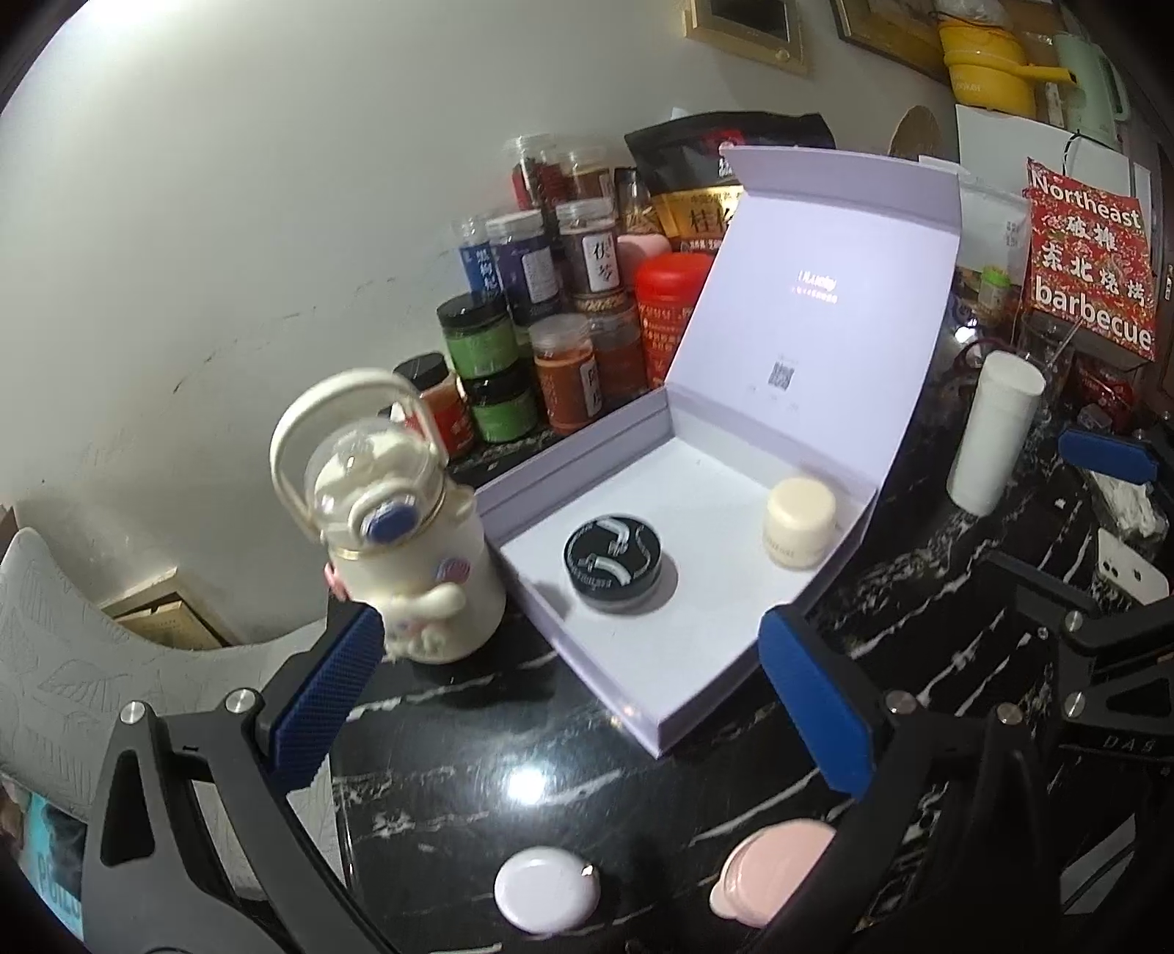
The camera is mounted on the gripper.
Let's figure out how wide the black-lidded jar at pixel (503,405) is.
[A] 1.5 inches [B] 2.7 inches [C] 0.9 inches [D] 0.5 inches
B
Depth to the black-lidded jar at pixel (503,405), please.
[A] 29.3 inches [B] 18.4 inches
B
